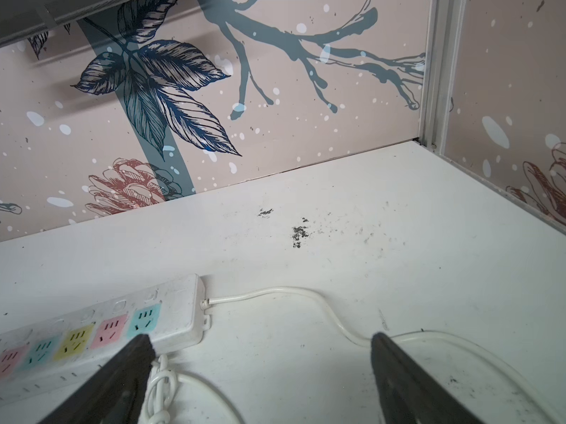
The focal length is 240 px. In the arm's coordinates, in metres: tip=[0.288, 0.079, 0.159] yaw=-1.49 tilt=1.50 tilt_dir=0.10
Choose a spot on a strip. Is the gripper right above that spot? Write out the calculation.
Strip: at (179, 322)
Spot straight below the gripper: below the picture
Gap right in the picture ≈ -0.117 m
Gap up in the picture ≈ 0.107 m
Picture right, in the arm's axes = (cos(yaw), sin(yaw)) = (cos(-1.49), sin(-1.49)) = (0.081, -0.997)
Picture up, in the arm's axes = (-sin(yaw), cos(yaw)) = (0.997, 0.081)
Move = gap right · picture right + gap up · picture up = -0.117 · (0.081, -0.997) + 0.107 · (0.997, 0.081) = (0.097, 0.125) m
Goal = tip + move = (0.288, 0.079) + (0.097, 0.125) = (0.385, 0.204) m
Length of the move = √(0.097² + 0.125²) = 0.158 m
Lined up (within 0.02 m)? 0.158 ≥ 0.02, so no
